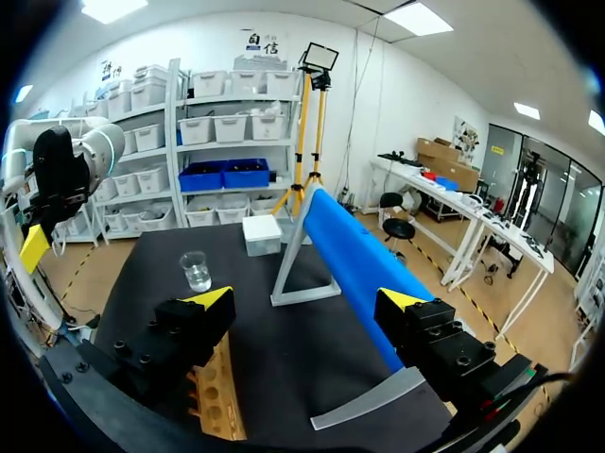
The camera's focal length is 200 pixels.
What's the range from the camera to the spot at pixel (463, 170)?
A. 2.241 m
B. 3.833 m

A

How much farther away does the spot at pixel (398, 188) sit than the spot at pixel (225, 373)?
A. 5.245 m
B. 2.728 m
C. 1.419 m

B

Report the depth value at the spot at pixel (149, 287).
A. 0.684 m
B. 0.219 m
C. 0.387 m

C

For this image, determine the depth of the spot at pixel (380, 231).
A. 1.094 m
B. 2.304 m
C. 0.519 m

B

dist the spot at pixel (149, 287) to the spot at pixel (225, 373)?
A. 0.617 m
B. 0.342 m

B

